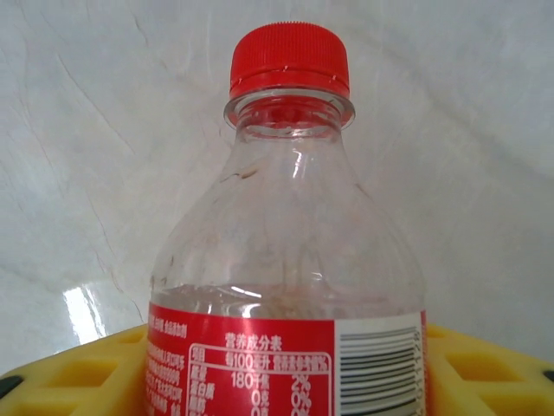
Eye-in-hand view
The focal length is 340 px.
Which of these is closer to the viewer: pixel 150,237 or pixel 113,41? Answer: Pixel 150,237
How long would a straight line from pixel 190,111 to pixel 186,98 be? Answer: 0.4 in
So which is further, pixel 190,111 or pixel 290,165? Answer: Pixel 190,111
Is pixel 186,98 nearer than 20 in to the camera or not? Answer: Yes
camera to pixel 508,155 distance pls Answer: 7.5 in
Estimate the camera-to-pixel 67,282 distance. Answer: 6.6 in
